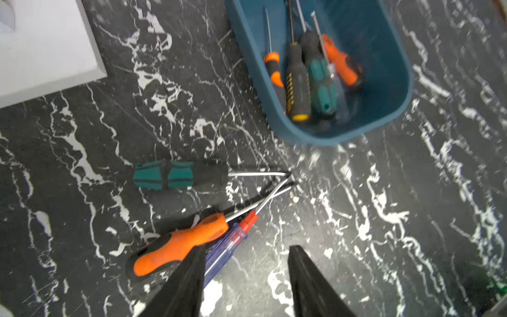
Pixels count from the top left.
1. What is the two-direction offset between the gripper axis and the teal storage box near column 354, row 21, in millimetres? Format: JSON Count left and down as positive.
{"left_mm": -137, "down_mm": -129}
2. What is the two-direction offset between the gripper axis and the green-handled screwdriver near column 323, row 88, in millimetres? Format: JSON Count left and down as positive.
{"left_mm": -90, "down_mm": -59}
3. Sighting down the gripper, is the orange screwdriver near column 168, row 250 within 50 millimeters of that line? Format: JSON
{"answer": false}
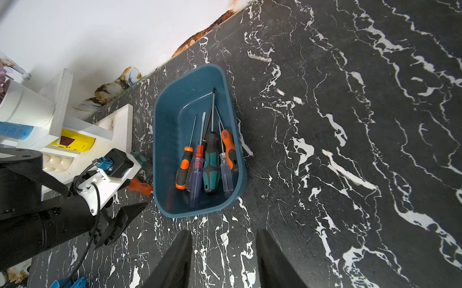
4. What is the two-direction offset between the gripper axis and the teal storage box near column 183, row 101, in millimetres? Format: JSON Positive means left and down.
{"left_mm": 96, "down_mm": -8}
